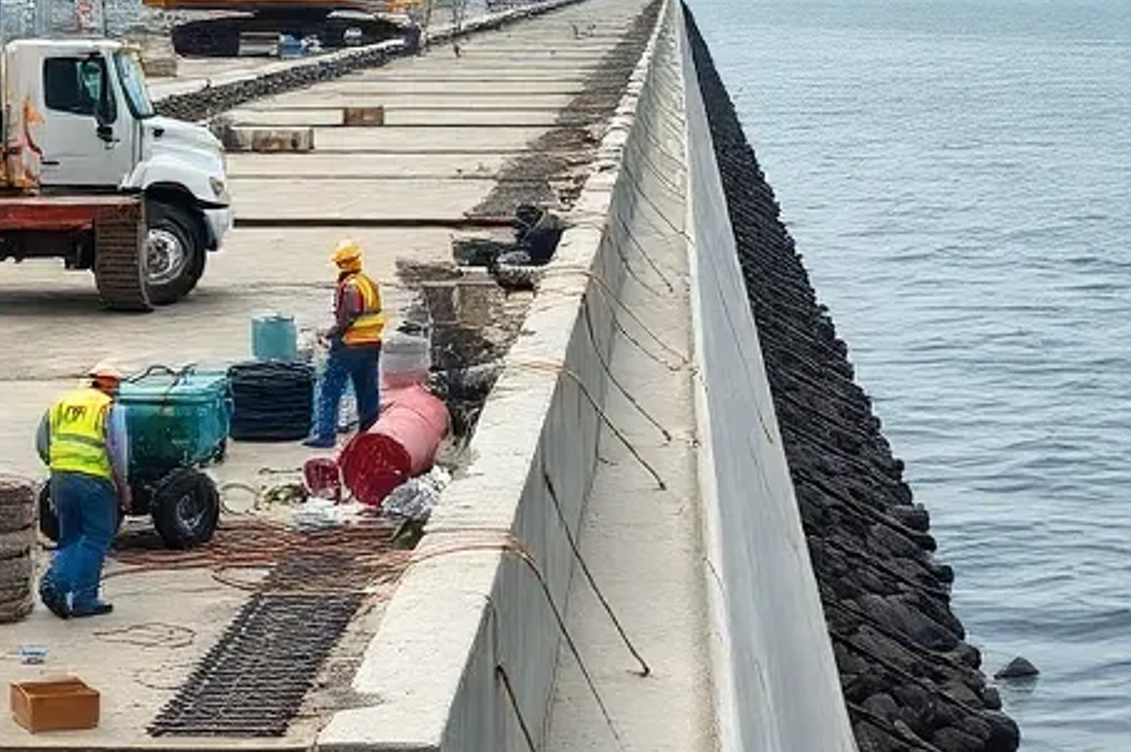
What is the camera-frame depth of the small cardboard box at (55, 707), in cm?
1070.3
